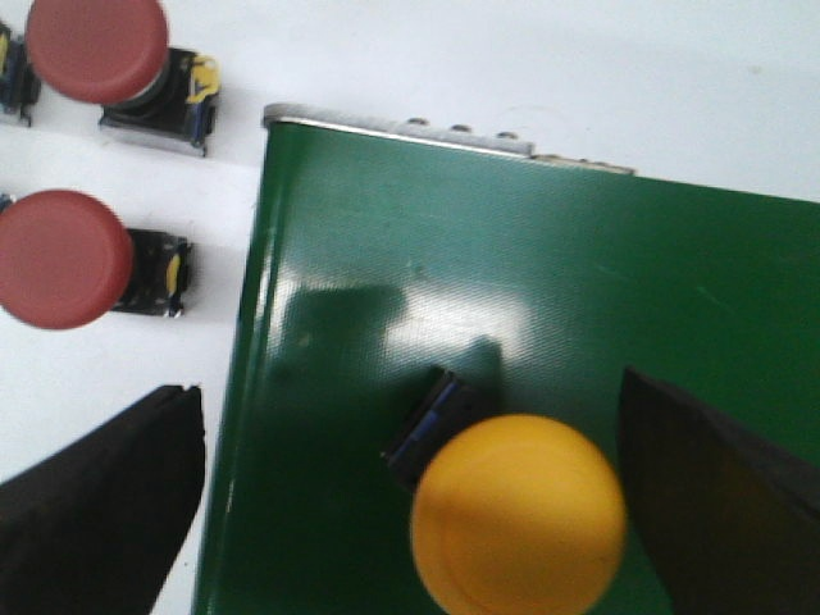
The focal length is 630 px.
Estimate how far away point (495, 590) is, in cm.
11.3
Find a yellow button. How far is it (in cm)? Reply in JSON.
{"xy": [519, 528], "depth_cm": 11.4}
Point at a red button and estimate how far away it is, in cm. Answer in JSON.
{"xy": [67, 250], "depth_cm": 17.2}
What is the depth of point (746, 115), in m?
0.271
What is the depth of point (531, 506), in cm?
11.5
